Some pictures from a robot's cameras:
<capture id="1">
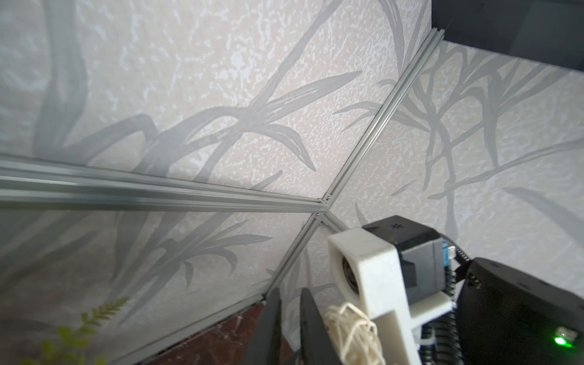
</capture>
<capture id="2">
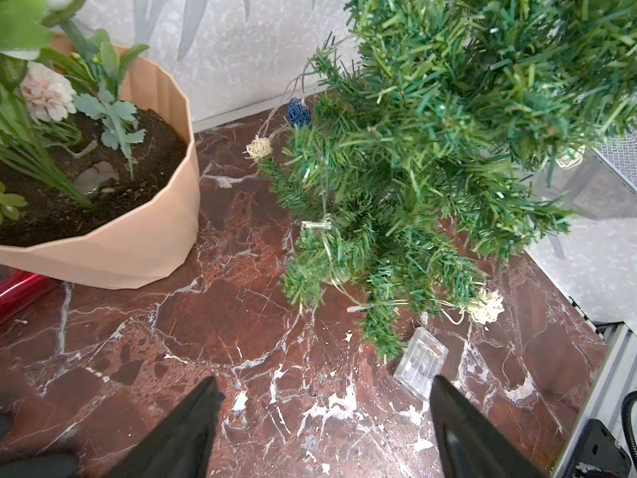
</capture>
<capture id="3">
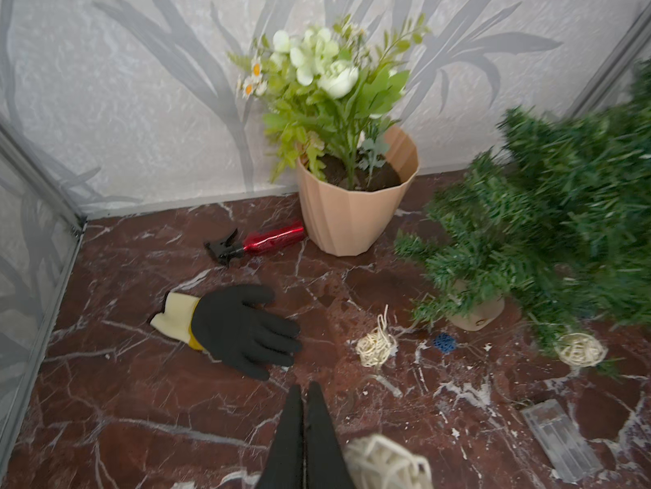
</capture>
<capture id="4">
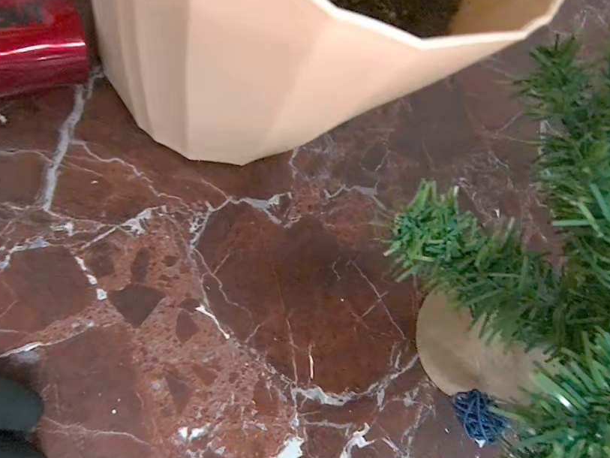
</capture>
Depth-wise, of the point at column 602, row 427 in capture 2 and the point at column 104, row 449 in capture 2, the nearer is the point at column 104, row 449 in capture 2.
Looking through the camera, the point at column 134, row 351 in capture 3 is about 40.6 centimetres away.
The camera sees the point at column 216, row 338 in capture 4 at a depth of 30.3 centimetres.
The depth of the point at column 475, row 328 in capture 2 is 43.8 centimetres.
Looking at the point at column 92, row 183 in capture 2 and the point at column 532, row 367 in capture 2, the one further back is the point at column 532, row 367 in capture 2.
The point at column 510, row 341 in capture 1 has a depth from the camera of 11.1 centimetres.
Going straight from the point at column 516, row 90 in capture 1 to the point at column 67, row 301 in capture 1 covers 93.5 centimetres.
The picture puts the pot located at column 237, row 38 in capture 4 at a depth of 17.6 centimetres.
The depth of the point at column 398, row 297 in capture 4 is 37.9 centimetres.
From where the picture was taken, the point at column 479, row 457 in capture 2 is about 6.6 centimetres away.
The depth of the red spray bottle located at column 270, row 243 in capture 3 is 50.9 centimetres.
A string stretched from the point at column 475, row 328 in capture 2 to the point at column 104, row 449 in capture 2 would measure 50.8 centimetres.
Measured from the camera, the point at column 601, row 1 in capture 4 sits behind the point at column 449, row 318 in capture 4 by 21.7 centimetres.
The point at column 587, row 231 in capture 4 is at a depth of 22.5 centimetres.
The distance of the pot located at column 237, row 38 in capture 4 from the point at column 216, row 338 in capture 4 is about 18.1 centimetres.
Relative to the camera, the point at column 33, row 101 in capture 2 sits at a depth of 20.5 centimetres.
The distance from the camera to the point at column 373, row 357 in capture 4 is 35.8 centimetres.
